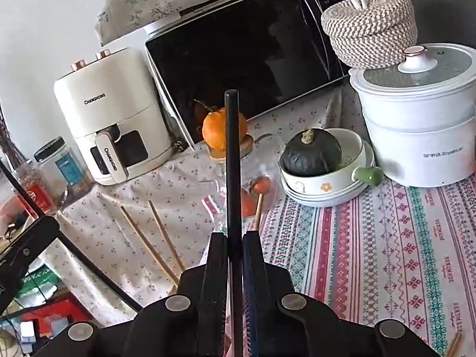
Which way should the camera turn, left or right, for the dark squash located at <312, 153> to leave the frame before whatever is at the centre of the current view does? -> left
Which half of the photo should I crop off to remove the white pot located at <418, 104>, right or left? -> right
